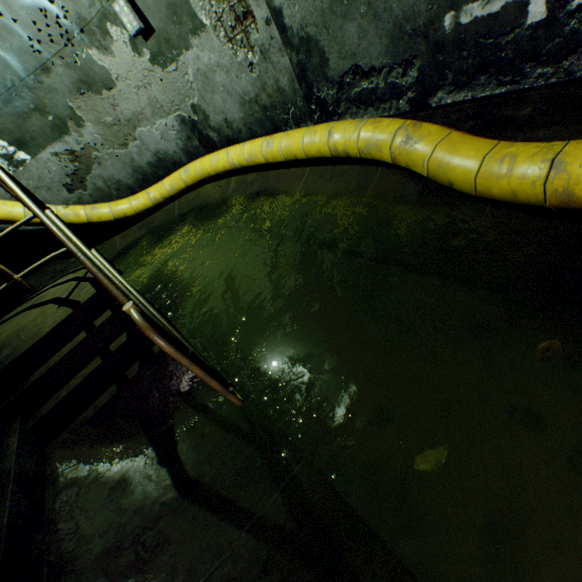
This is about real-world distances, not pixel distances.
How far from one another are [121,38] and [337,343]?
229 inches

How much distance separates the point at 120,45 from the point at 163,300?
166 inches

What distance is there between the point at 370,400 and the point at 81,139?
23.2ft

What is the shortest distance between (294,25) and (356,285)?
2.96 m

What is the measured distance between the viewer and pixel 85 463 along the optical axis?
212 centimetres

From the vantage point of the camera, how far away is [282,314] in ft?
9.46

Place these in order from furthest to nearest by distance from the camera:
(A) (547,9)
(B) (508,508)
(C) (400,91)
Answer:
(C) (400,91), (A) (547,9), (B) (508,508)

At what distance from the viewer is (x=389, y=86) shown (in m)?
2.99

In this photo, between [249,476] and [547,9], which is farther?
[547,9]

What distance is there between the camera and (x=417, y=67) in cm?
269

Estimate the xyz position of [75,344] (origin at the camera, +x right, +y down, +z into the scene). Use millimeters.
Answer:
(-1931, 476, 2602)

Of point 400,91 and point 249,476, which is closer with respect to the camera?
point 249,476

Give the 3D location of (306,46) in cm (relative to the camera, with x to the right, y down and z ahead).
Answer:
(18, -275, 328)

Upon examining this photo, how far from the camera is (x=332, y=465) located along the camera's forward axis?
69.1 inches

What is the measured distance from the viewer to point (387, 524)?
1.46 meters

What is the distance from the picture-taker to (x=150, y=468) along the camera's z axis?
204 centimetres

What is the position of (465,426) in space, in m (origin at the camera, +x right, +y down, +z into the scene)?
(0.95, 0.74, 1.59)

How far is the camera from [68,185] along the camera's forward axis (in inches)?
239

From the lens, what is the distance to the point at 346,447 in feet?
5.85

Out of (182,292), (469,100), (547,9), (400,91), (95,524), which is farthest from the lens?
(182,292)

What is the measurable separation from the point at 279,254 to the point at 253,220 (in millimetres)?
1057

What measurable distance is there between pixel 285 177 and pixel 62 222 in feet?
9.91
